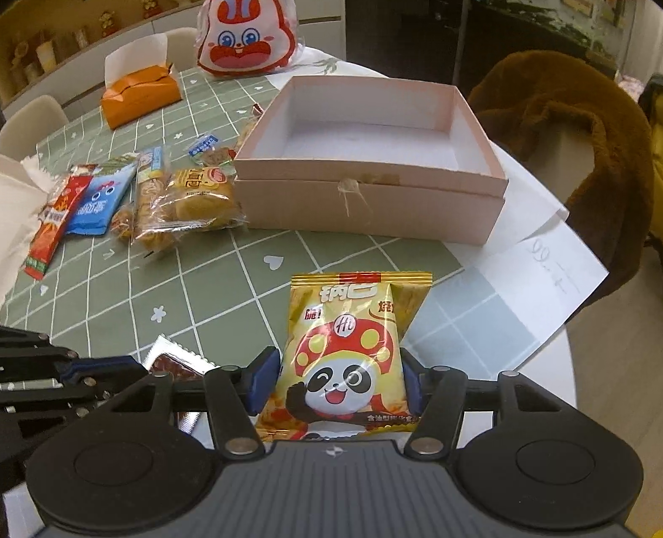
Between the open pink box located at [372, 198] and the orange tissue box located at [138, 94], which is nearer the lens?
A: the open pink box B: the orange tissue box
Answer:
A
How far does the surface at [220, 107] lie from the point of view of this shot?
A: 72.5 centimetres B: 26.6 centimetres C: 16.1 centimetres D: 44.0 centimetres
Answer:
D
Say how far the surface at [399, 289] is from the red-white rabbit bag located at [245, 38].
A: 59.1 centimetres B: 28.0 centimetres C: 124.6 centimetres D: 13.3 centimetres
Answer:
A
